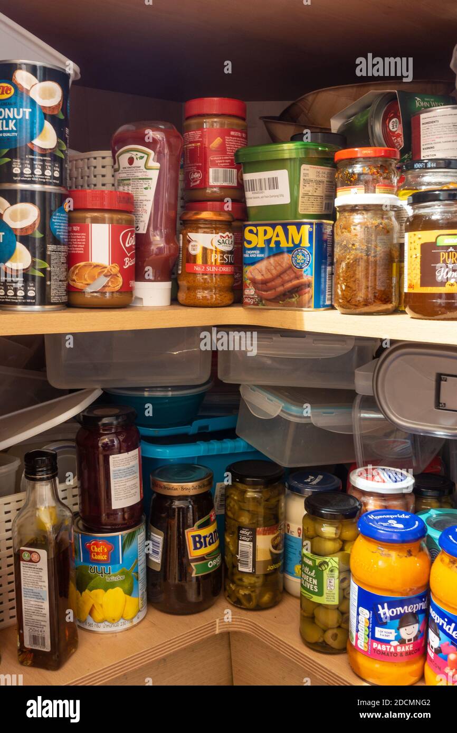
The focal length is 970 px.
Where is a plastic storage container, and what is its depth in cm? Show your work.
Pixel: (127, 358)
Endpoints: (46, 360), (210, 356)
Span in pixels = √((210 − 46)² + (360 − 356)²) = 164 px
Real span ≈ 19.4 cm
Distance from the camera = focal length × real span / span in pixels = 970 × 19.4 / 164 = 114.7 cm
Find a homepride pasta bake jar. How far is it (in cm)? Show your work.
Pixel: (389, 599)
Endpoints: (386, 684), (391, 509)
Span in pixels = √((391 − 386)² + (684 − 509)²) = 175 px
Real span ≈ 16.2 cm
Distance from the camera = focal length × real span / span in pixels = 970 × 16.2 / 175 = 89.8 cm
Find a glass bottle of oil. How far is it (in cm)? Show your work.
Pixel: (45, 567)
Endpoints: (40, 450), (48, 668)
Span in pixels = √((48 − 40)² + (668 − 450)²) = 218 px
Real span ≈ 21.6 cm
Distance from the camera = focal length × real span / span in pixels = 970 × 21.6 / 218 = 96.1 cm
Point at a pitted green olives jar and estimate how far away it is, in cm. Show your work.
Pixel: (326, 570)
Endpoints: (322, 651), (331, 492)
Span in pixels = √((331 − 322)² + (651 − 492)²) = 159 px
Real span ≈ 15.8 cm
Distance from the camera = focal length × real span / span in pixels = 970 × 15.8 / 159 = 96.4 cm
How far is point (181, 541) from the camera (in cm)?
105.6
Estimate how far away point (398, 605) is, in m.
0.893
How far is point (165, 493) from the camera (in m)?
1.049
